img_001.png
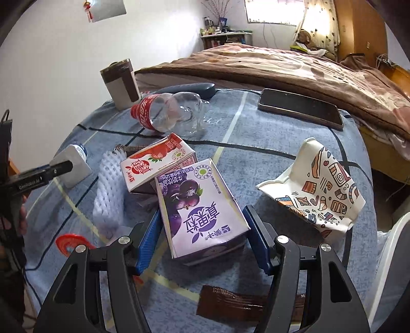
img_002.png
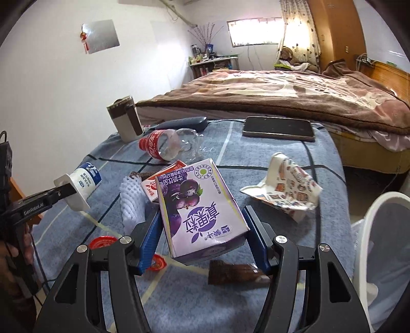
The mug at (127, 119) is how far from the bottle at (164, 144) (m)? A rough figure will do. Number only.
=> 0.20
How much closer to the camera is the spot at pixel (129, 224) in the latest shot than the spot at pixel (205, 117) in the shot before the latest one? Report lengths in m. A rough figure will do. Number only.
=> 0.08
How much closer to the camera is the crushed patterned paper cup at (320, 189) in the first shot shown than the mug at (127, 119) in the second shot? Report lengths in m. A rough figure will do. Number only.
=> 0.29
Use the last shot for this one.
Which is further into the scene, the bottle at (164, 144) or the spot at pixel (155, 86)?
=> spot at pixel (155, 86)
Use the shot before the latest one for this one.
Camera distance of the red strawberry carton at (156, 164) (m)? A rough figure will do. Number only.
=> 0.15
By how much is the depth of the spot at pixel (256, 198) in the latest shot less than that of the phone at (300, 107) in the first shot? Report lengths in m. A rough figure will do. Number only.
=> 0.05
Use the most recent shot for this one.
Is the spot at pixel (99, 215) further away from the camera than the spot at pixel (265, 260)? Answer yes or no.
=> Yes
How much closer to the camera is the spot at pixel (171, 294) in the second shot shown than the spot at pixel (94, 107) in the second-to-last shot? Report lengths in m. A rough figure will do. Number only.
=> 0.92
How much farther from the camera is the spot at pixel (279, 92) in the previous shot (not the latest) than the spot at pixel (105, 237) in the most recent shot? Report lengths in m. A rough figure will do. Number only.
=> 0.11
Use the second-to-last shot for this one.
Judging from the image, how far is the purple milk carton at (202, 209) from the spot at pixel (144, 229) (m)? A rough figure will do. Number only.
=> 0.04
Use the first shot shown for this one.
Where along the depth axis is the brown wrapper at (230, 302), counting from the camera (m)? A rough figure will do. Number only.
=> 0.08
